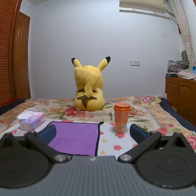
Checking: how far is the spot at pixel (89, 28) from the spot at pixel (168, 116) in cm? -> 172.0 cm
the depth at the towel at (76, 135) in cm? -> 47.5 cm
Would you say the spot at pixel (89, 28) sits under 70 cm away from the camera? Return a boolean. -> False
